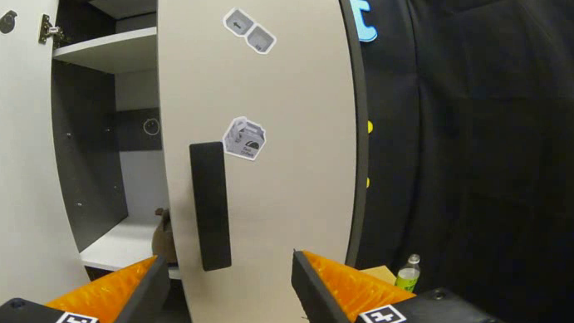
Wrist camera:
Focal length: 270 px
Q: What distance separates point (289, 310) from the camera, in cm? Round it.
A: Close to 41 centimetres.
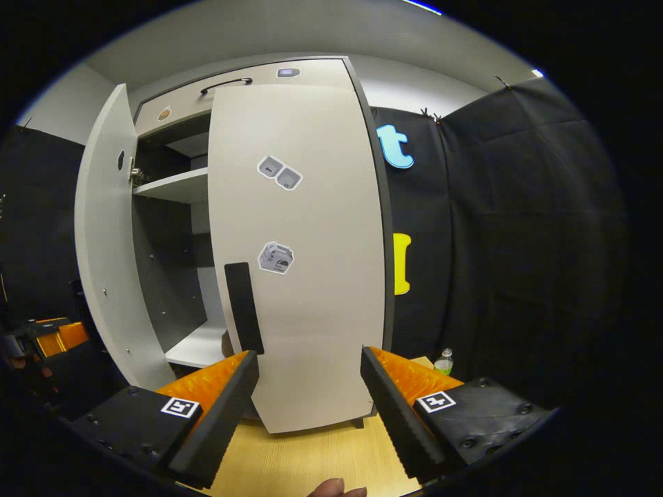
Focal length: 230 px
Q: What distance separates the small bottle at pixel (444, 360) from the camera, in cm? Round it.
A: Close to 55 centimetres.
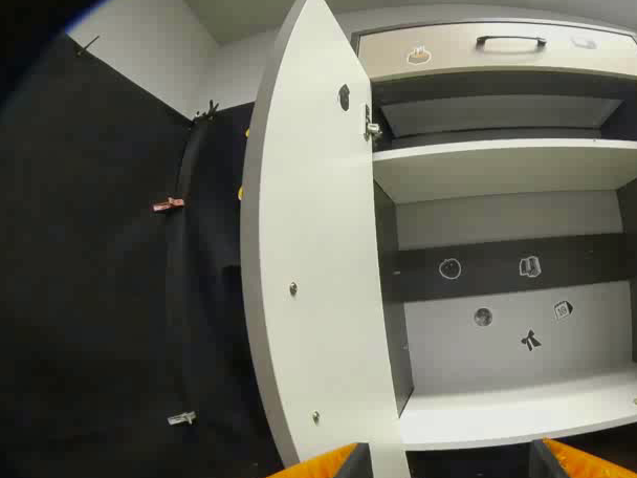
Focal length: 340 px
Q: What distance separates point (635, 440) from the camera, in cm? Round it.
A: Close to 31 centimetres.
